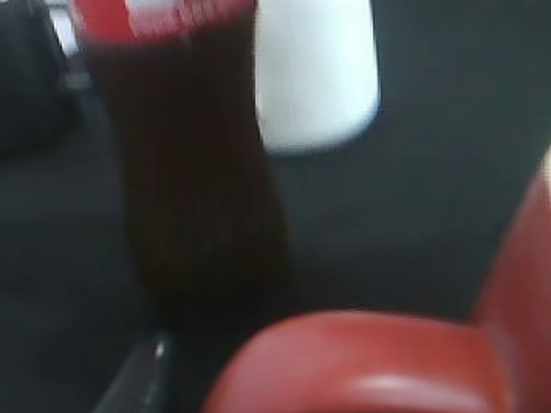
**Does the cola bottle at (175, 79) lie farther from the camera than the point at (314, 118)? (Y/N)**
N

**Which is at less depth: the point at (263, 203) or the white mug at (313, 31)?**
the point at (263, 203)

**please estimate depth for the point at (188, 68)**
220 millimeters

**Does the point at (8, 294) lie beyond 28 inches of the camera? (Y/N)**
N

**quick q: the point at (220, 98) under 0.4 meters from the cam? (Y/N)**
Y

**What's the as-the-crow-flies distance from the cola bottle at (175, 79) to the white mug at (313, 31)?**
132 millimeters

